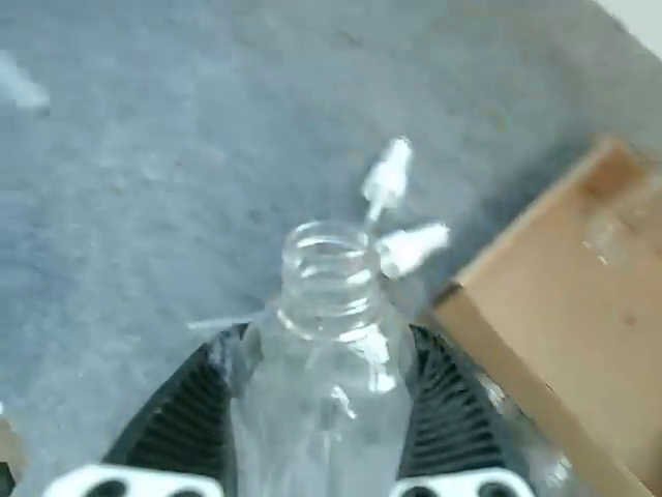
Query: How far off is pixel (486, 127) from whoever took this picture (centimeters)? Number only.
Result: 32.2
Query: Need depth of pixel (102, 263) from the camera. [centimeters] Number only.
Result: 24.4
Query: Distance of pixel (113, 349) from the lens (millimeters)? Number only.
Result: 227
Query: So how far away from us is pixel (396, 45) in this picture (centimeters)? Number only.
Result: 34.2
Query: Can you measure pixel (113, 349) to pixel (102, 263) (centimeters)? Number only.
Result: 4.6
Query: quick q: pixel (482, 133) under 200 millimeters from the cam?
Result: no
